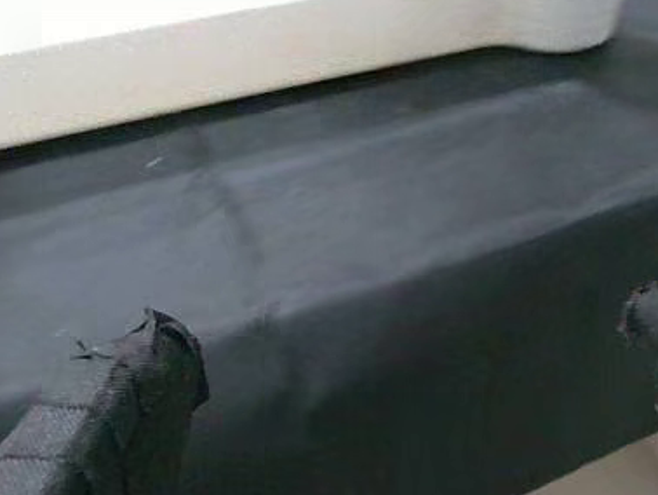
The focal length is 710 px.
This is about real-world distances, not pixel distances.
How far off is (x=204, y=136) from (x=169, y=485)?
204 mm

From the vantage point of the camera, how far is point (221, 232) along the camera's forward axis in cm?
23.9

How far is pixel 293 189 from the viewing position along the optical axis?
0.253 meters

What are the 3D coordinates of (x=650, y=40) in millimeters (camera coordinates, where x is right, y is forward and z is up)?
(151, 321, 97)

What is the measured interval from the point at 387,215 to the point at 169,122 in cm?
10.6

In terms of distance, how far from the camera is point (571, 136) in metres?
0.266

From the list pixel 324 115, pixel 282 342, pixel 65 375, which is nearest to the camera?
pixel 65 375

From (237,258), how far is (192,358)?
127 millimetres

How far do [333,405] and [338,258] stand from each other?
0.149 feet

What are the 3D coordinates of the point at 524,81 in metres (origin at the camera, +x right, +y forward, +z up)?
(0.085, 0.300, 0.072)

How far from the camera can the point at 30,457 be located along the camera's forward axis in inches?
2.73

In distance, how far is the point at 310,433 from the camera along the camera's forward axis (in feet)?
0.698

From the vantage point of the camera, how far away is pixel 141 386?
84 mm

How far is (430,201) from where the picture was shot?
0.243 metres

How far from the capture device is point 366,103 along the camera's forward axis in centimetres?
29.4

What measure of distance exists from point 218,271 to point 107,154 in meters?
0.085

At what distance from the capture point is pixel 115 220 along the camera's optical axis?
0.247m

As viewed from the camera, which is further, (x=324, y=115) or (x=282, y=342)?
(x=324, y=115)

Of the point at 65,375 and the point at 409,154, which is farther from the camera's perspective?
the point at 409,154

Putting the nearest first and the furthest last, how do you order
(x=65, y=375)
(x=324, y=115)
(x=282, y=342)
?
(x=65, y=375)
(x=282, y=342)
(x=324, y=115)

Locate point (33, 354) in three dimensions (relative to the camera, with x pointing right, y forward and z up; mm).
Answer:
(-84, 206, -30)

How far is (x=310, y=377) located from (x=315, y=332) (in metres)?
0.014

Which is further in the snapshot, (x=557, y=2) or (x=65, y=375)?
(x=557, y=2)
